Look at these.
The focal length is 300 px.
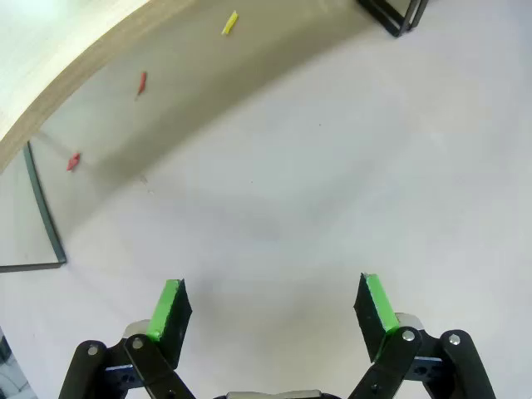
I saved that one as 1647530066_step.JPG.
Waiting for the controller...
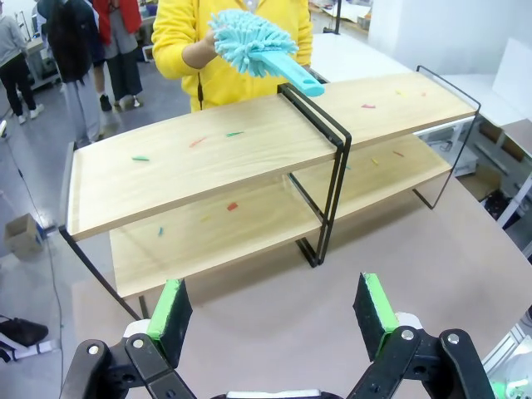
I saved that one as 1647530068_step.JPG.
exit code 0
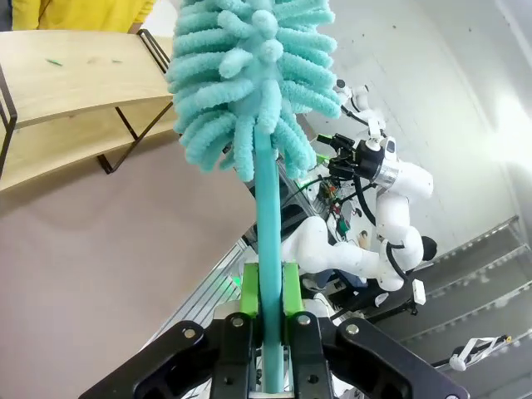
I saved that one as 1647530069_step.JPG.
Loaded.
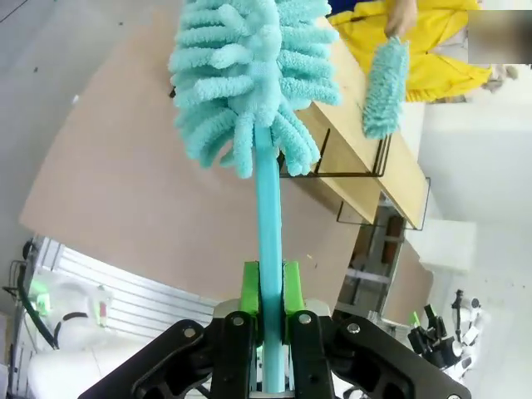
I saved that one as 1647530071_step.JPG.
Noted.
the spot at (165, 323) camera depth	0.865 meters
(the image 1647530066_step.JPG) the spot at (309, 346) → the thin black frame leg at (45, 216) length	0.293 meters
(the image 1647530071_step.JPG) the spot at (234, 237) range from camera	0.851 meters
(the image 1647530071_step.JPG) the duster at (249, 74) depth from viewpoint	0.105 meters
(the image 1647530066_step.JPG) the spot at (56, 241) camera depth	0.258 meters
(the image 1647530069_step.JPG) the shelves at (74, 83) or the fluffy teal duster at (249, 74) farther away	the shelves
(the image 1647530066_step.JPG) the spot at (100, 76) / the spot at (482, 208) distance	0.397 meters
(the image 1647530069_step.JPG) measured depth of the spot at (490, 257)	2.939 meters
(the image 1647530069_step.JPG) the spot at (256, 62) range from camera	0.105 meters
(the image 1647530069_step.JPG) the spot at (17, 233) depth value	0.490 meters
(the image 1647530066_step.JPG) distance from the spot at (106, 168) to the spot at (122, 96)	0.073 meters
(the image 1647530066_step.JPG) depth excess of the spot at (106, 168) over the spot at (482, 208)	0.043 meters
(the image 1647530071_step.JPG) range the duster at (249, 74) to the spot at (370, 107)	0.623 meters
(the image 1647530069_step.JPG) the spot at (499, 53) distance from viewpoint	1.650 meters
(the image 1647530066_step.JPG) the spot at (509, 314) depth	0.202 meters
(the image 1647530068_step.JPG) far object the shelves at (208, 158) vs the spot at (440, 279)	the spot at (440, 279)
